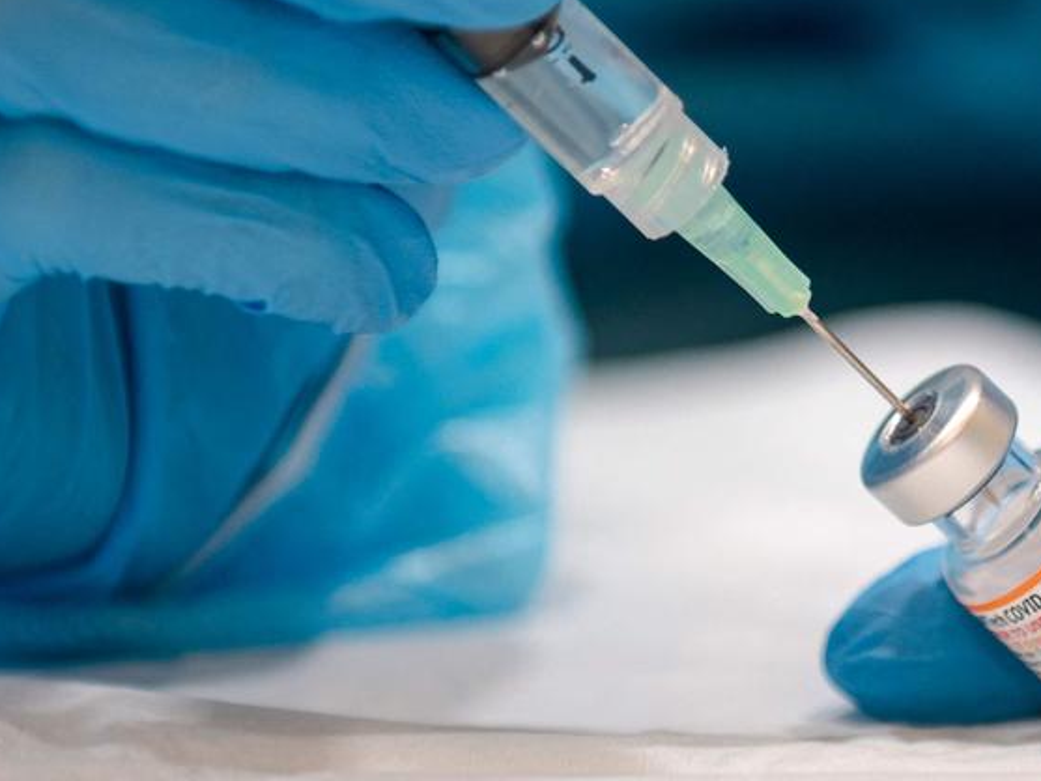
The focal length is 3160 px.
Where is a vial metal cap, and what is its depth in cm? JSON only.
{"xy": [941, 445], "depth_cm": 25.3}
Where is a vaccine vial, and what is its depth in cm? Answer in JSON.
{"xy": [997, 514], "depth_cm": 25.8}
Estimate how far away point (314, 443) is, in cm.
30.6
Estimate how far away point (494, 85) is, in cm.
25.6
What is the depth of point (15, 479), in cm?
28.8
